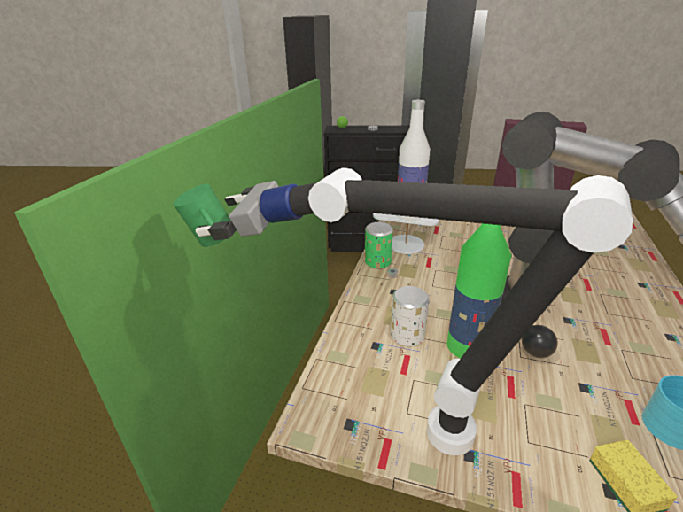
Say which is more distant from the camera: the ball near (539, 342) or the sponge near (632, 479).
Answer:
the ball
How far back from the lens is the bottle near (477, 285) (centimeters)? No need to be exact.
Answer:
74 centimetres
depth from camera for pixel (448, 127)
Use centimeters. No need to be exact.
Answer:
175 centimetres
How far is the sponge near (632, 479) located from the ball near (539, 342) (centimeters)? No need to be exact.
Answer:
26 centimetres
